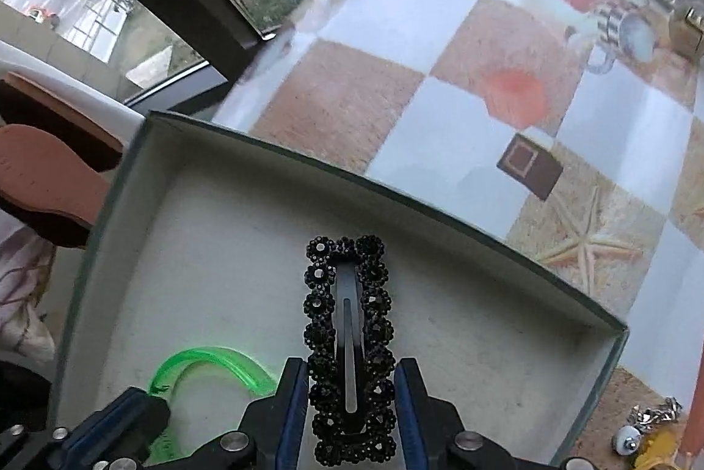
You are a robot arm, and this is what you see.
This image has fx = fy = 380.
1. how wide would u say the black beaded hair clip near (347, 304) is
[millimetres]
Around 26 mm across.
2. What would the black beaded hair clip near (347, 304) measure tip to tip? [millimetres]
close to 81 mm
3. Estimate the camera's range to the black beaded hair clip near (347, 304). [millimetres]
About 129 mm.
